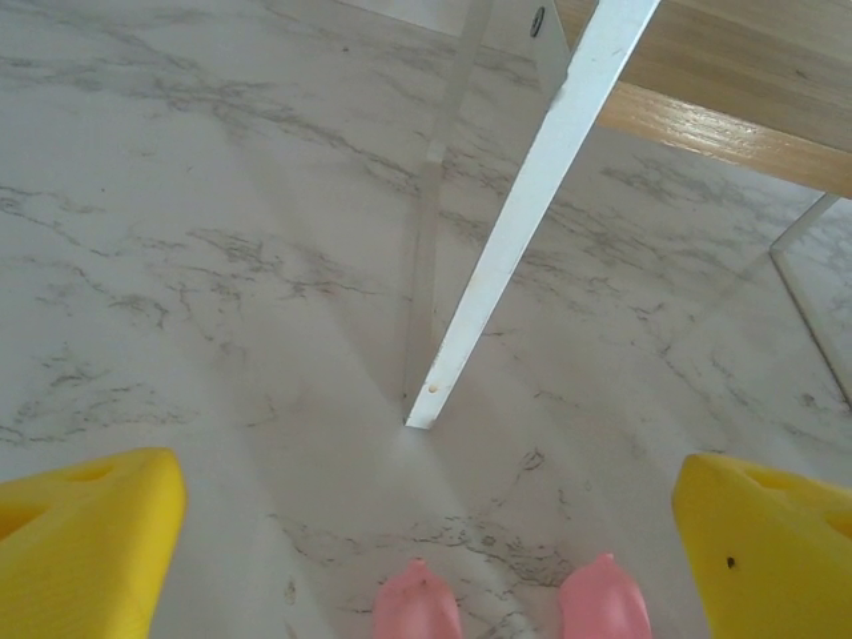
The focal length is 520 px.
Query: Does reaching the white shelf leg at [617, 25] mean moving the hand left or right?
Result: right
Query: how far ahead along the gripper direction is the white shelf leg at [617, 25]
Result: 5.2cm
